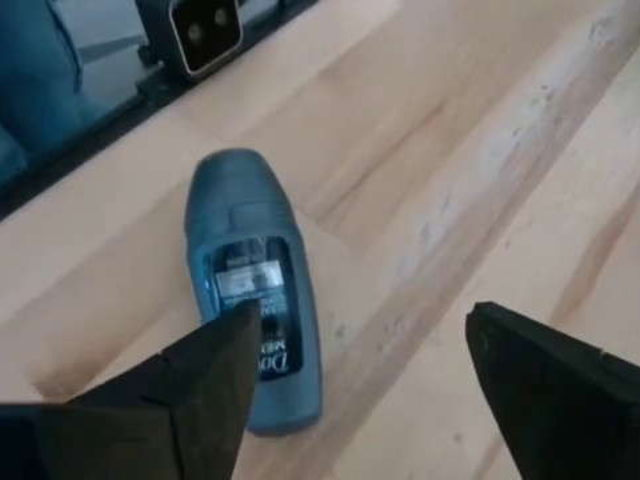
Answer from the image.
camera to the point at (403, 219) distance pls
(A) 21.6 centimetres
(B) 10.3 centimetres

A

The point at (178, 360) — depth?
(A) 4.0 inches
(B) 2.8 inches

B

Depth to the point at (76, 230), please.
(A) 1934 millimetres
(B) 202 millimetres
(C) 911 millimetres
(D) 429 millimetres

B

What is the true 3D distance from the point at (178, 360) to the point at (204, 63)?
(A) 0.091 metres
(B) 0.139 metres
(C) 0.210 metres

C

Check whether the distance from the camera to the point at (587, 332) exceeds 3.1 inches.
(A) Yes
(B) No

A

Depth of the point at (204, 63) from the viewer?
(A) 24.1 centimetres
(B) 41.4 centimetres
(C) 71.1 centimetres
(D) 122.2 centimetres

A

